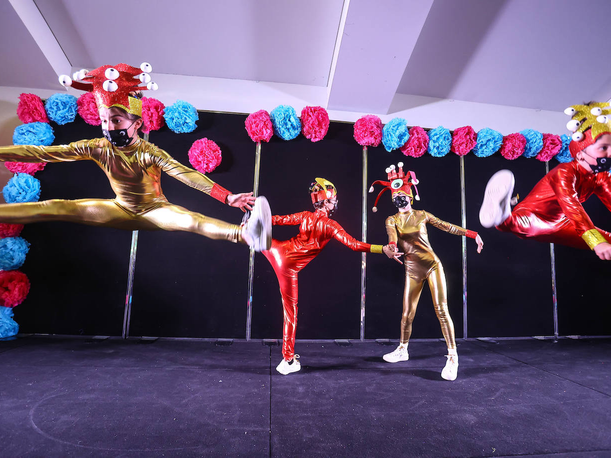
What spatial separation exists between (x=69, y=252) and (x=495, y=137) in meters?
5.77

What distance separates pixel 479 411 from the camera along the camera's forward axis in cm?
216

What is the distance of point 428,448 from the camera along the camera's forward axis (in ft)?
5.57

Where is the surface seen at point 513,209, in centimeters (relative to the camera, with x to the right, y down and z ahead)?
(156, -15, 234)

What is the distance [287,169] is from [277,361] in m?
2.41

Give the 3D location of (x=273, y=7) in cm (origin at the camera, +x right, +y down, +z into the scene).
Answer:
(-38, -261, 371)

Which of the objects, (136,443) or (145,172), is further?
(145,172)

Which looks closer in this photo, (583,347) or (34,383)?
(34,383)

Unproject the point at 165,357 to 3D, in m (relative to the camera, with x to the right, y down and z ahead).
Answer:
(-1.43, 1.32, 3.25)

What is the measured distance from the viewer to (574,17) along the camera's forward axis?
3.80m

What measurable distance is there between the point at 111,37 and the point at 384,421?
16.9ft

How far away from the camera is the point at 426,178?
14.8 ft

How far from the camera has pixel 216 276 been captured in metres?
4.09

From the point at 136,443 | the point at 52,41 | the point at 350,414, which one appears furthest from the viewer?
the point at 52,41

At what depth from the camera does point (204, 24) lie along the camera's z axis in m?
3.90

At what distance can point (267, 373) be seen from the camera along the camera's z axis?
2863 millimetres

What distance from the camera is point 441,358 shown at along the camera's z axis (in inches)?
138

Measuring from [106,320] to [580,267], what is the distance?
674cm

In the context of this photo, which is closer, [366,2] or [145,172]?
[145,172]

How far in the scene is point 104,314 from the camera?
13.0 ft

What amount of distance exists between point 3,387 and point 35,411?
2.03ft

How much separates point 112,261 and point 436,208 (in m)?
4.40

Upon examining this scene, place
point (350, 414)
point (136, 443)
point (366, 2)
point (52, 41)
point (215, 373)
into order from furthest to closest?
point (52, 41), point (366, 2), point (215, 373), point (350, 414), point (136, 443)
